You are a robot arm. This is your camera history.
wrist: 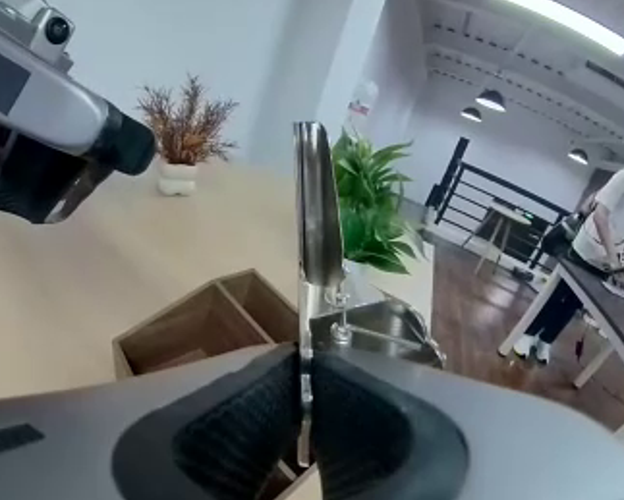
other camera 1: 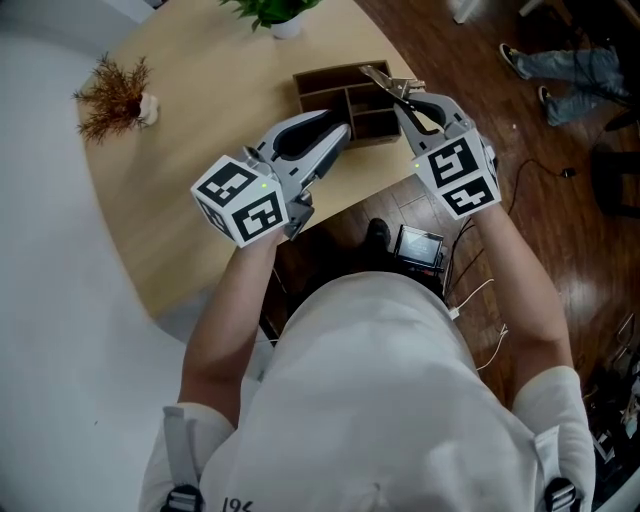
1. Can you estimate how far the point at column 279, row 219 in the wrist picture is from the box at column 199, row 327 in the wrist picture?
about 46.2 centimetres
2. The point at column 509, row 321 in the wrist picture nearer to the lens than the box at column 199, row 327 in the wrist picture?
no
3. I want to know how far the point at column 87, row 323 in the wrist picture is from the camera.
about 30.9 centimetres
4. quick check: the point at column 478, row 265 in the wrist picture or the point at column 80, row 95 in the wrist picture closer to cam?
the point at column 80, row 95 in the wrist picture
